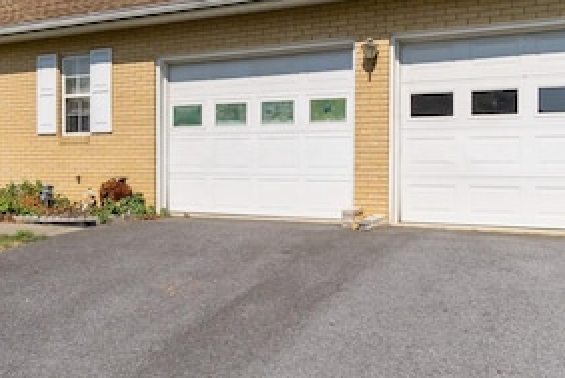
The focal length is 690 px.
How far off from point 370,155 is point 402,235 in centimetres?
138

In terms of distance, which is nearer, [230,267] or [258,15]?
[230,267]

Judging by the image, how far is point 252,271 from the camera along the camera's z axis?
6782mm

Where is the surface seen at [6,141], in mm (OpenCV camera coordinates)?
(-5033, -878, 12078)

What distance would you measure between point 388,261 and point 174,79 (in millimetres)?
5269

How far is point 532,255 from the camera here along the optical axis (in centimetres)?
741

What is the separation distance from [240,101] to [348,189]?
2110 mm

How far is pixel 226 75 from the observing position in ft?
34.5

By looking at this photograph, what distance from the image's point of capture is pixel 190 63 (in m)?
10.7

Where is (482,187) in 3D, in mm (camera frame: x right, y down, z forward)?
(2427, -30, 9172)

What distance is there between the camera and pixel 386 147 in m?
9.42

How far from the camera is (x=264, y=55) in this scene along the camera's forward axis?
10.2 metres

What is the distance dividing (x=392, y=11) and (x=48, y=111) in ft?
19.6

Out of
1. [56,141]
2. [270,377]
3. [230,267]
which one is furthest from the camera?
[56,141]

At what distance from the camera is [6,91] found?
39.6 ft

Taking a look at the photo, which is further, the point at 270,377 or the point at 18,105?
the point at 18,105

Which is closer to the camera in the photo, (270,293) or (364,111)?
(270,293)

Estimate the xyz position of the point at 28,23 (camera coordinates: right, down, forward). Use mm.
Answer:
(-4331, -2847, 11328)

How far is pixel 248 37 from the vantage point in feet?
33.4

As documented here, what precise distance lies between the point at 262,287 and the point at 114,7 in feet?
21.3

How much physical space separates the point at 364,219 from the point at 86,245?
360 centimetres

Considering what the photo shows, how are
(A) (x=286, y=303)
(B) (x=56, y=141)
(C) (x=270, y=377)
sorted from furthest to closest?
(B) (x=56, y=141)
(A) (x=286, y=303)
(C) (x=270, y=377)

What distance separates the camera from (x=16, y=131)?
11980mm
